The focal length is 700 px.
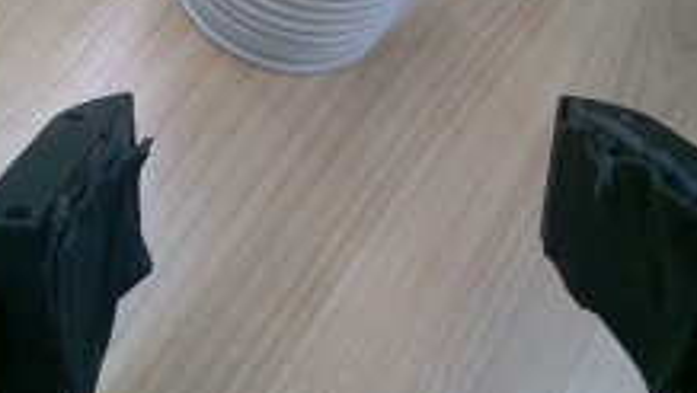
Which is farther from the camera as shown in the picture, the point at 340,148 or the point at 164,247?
the point at 340,148

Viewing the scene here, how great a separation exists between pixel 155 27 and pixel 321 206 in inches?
2.76

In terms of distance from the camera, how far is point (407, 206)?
199 millimetres

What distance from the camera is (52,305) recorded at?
0.235 ft

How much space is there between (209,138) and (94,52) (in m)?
0.040

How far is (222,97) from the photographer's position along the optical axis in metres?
0.192

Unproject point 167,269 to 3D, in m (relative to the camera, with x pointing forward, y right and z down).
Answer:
(0.171, -0.045, 0.018)

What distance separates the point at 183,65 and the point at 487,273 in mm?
103

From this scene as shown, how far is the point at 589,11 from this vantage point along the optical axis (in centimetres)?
25.0

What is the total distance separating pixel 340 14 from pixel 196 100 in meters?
0.047

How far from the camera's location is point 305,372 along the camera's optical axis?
174 millimetres

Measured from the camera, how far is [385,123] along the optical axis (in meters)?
0.206

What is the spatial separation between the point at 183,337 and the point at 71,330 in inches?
3.61

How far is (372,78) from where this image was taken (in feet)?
0.690

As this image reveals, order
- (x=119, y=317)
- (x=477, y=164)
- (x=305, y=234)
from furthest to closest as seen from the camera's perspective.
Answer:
(x=477, y=164) → (x=305, y=234) → (x=119, y=317)

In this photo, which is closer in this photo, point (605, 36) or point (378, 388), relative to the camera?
point (378, 388)

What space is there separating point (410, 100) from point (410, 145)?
1.5 centimetres

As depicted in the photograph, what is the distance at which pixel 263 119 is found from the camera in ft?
0.635

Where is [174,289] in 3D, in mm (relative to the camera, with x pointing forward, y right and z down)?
(170, -43, 23)

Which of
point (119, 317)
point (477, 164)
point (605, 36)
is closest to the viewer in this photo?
point (119, 317)

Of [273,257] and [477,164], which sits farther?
[477,164]

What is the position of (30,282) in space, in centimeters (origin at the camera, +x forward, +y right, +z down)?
(7.0, -3.3, 0.9)

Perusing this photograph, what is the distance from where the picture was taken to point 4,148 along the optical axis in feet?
0.548
